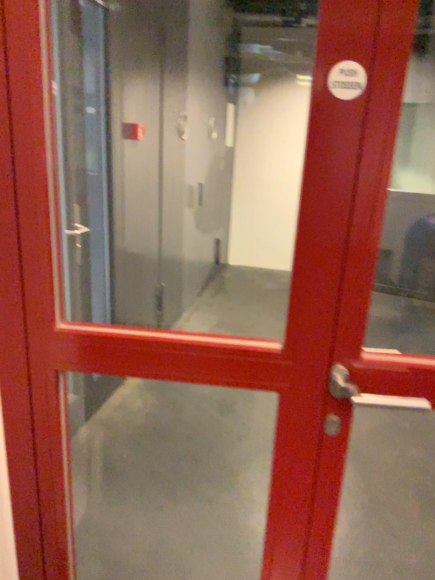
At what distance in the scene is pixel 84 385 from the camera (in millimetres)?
2395

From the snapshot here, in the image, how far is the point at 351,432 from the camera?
2.64m

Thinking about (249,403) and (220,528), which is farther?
(249,403)

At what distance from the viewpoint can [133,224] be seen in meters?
2.90

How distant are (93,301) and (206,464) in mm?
1086

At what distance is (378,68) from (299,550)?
3.24 ft

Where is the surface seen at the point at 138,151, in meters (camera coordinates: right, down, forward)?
(-0.45, -0.76, 2.76)

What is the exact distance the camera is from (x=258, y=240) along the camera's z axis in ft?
6.66

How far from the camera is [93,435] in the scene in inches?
95.8

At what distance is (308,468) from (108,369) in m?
0.47

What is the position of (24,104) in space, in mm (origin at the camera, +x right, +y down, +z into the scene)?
(-351, -328, 879)

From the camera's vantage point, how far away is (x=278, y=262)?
1996 mm

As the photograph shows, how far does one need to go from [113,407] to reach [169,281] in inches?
50.7

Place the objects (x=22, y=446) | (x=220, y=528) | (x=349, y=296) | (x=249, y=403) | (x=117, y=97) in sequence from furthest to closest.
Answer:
(x=249, y=403)
(x=117, y=97)
(x=220, y=528)
(x=22, y=446)
(x=349, y=296)

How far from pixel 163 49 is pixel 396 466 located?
2.85 meters

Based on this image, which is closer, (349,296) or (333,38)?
(333,38)

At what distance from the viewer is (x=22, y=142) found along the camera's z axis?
0.90 m

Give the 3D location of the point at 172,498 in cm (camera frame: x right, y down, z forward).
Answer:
(-19, 93, 208)

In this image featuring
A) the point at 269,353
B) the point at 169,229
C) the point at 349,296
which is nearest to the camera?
the point at 349,296

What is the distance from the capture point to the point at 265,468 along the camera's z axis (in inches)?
89.2

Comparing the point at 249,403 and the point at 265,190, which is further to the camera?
the point at 249,403

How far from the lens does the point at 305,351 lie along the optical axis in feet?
3.12

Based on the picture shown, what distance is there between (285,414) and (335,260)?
350 millimetres
